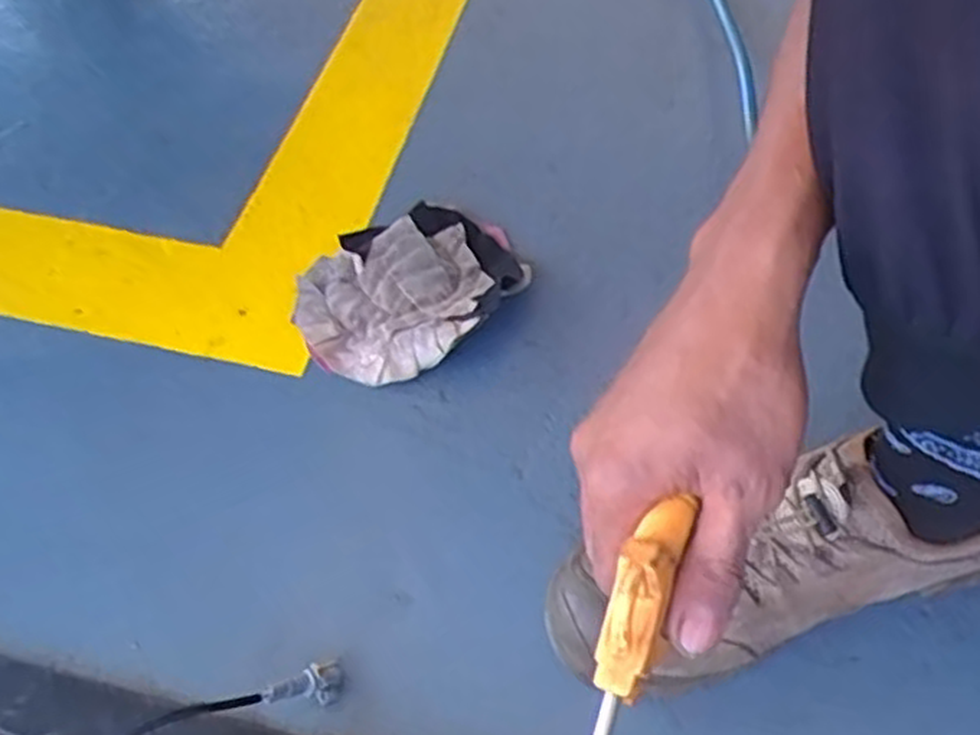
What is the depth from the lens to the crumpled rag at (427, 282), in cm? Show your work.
Opposite edges: (318, 364), (479, 223)
Real span across the view: about 16.1 cm
Apparent span = sqrt((479 - 318)^2 + (364 - 223)^2) = 214 px
Focal length: about 870 px
Depth = focal length * real span / apparent span = 870 * 16.1 / 214 = 65.5 cm
